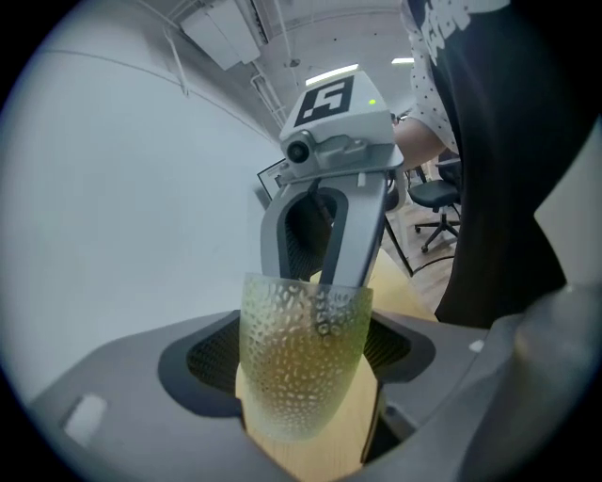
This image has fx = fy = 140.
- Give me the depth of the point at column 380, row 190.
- About 9.7 cm.
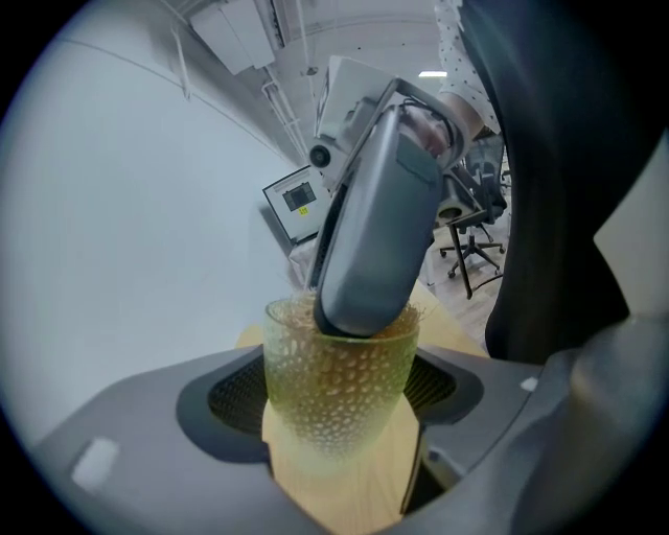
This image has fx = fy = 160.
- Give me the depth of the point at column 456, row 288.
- About 108.5 cm.
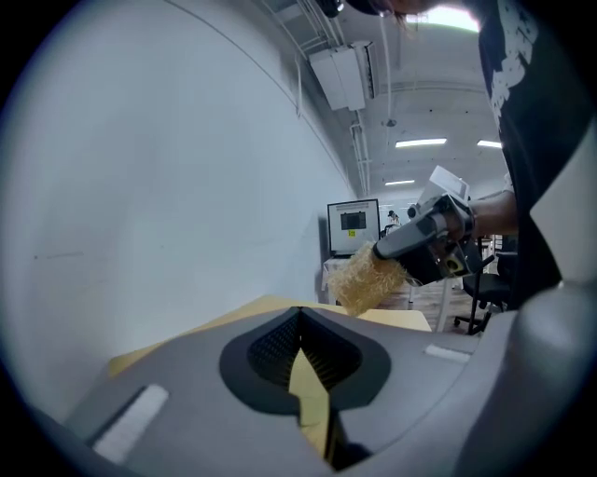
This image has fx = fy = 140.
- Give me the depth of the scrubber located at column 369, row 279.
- About 15.3 cm.
